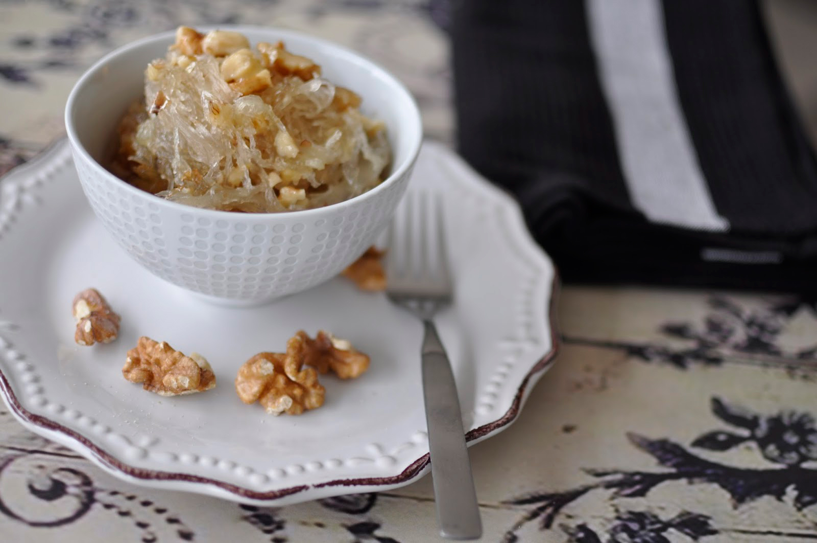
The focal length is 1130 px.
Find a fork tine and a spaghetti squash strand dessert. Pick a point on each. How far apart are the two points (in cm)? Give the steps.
Fork tine: pixel (441, 241), depth ≈ 42.3 cm
Spaghetti squash strand dessert: pixel (246, 130), depth ≈ 34.4 cm
Gap in the image plane ≈ 7.0 cm
Depth gap = 42.3 − 34.4 = 7.9 cm
Distance = √(gap in the image plane² + depth gap²) = √(7.0² + 7.9²) = 10.6 cm
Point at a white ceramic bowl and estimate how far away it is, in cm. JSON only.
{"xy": [227, 234], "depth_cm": 32.7}
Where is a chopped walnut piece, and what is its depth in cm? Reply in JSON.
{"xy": [167, 369], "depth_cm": 33.9}
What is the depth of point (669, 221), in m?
0.440
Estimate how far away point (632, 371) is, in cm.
40.1
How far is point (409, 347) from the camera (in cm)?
37.6
